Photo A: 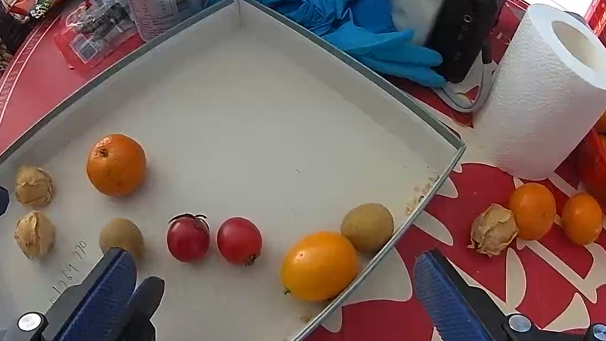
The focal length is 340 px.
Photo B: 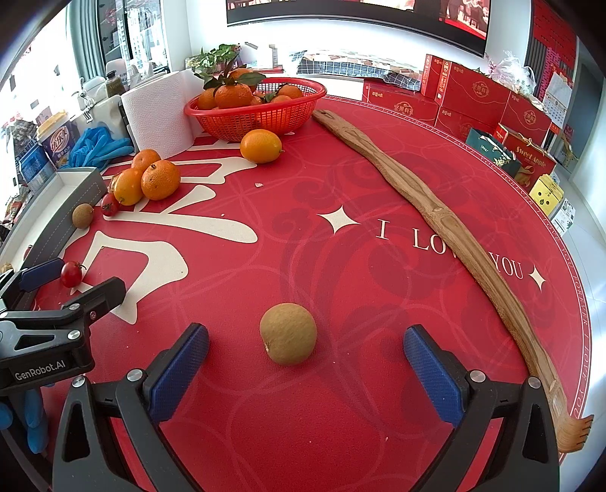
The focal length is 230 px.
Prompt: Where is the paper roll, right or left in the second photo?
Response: left

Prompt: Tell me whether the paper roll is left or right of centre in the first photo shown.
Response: right

